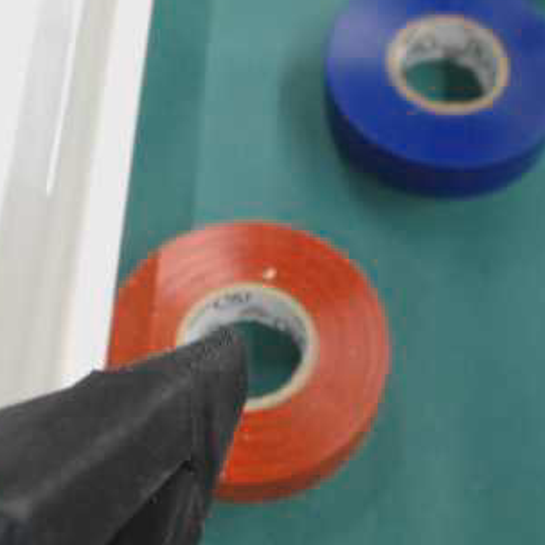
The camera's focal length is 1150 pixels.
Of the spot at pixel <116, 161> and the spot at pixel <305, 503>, the spot at pixel <116, 161> is higher.
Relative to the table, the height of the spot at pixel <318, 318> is 1.9 centimetres.
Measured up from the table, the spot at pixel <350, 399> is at 2.0 centimetres.
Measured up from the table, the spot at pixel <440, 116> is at 1.8 centimetres.
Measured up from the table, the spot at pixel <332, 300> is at 1.9 centimetres.
